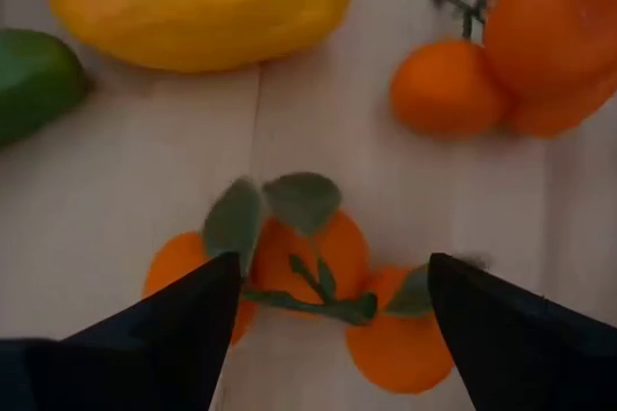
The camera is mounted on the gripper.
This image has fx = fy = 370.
**For an arm entering from the left edge of the camera's view, which of the green leaf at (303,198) or the cucumber is first in line?**
The cucumber.

**If a tag for the gripper must sit beside it facing the cucumber, should it go on the gripper's left or right side?**
Left.

